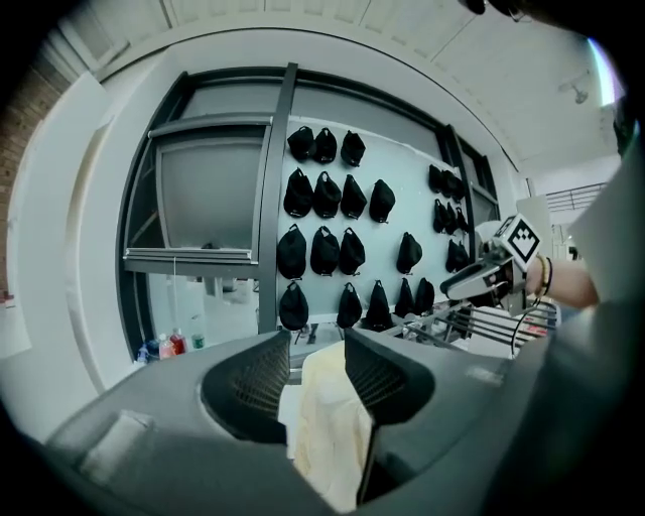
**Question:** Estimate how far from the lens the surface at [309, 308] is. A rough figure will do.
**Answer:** 32 inches

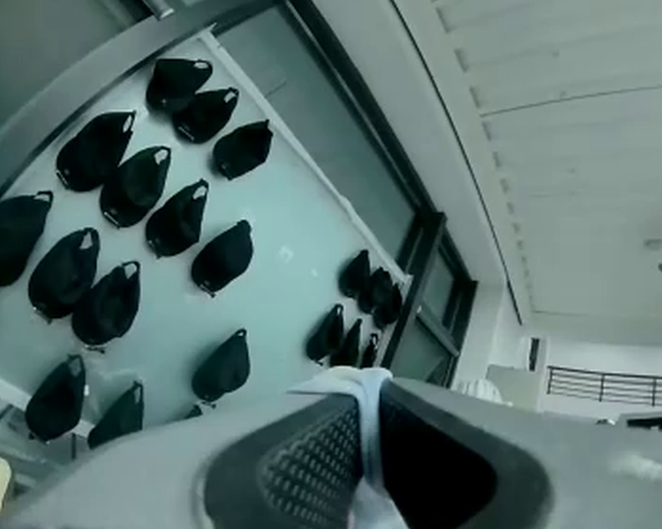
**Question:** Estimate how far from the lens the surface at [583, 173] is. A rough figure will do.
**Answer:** 54 inches

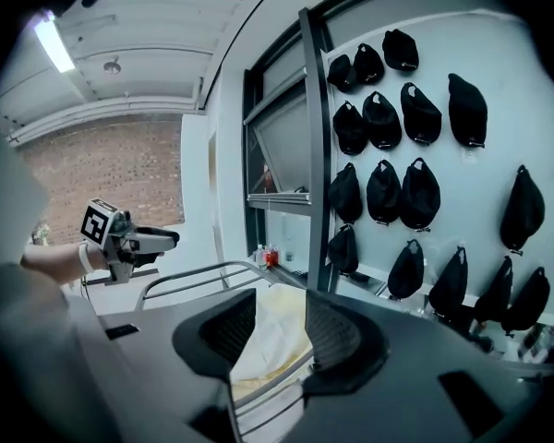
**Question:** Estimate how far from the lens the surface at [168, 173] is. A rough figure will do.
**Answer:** 71 inches

